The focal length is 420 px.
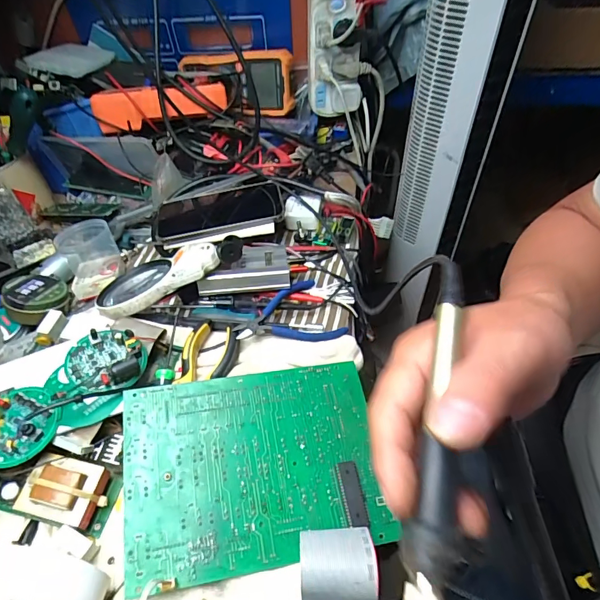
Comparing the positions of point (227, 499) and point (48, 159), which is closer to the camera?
point (227, 499)

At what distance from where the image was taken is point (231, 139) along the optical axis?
61.1 cm

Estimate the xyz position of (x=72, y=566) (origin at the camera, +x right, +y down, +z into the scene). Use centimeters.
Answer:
(-16.1, 18.9, 28.7)

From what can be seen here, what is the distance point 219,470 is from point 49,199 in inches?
19.12

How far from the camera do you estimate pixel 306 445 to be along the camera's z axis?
370 mm

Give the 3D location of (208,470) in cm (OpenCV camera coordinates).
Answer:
(-7.7, 14.3, 34.7)

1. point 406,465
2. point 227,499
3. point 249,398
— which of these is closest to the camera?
point 406,465

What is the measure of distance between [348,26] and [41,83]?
16.74 inches

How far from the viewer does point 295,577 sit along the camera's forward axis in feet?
1.04

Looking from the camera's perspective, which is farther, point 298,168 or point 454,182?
point 454,182

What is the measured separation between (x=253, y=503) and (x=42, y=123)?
582 millimetres

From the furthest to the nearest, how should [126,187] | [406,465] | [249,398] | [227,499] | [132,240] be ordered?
1. [126,187]
2. [132,240]
3. [249,398]
4. [227,499]
5. [406,465]

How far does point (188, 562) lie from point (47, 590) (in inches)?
3.73

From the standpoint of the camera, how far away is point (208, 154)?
0.60 metres

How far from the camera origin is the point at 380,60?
0.77 meters

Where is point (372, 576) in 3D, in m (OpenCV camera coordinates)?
(0.047, 0.180, 0.270)

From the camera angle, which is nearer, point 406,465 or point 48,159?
point 406,465

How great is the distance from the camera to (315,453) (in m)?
0.37

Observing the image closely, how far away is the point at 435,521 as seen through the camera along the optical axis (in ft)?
0.53

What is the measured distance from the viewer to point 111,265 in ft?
1.72

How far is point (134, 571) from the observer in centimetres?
30.0

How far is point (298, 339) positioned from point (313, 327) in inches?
1.26

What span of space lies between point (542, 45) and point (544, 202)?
0.78 m
